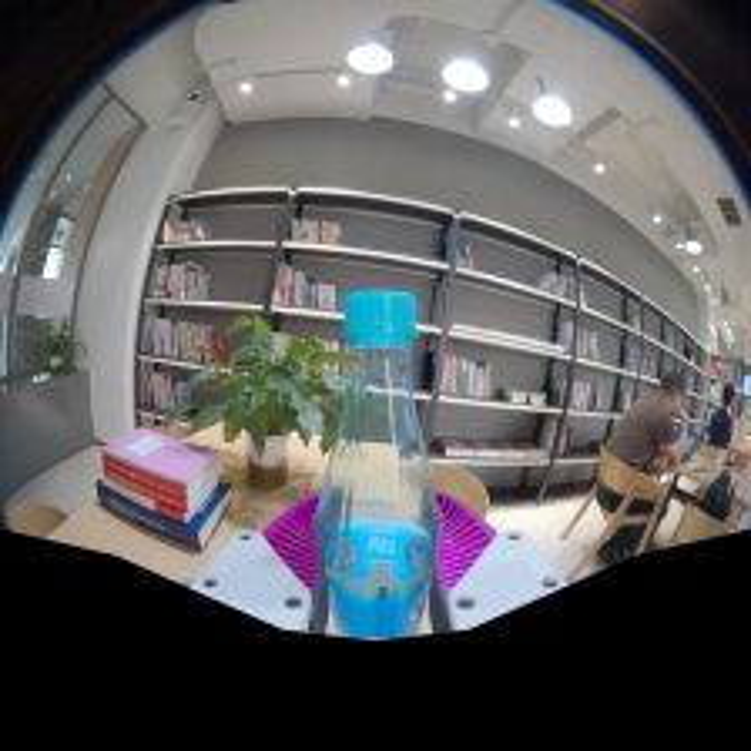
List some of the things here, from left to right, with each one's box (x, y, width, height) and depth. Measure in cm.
1. dark blue book: [97, 479, 134, 71]; 31.3 cm
2. pink book: [104, 429, 114, 77]; 34.6 cm
3. black metal bookshelf: [137, 188, 570, 312]; 215.2 cm
4. green potted plant: [191, 315, 158, 174]; 44.4 cm
5. red book: [208, 332, 20, 30]; 182.0 cm
6. wooden chair: [429, 463, 60, 57]; 89.3 cm

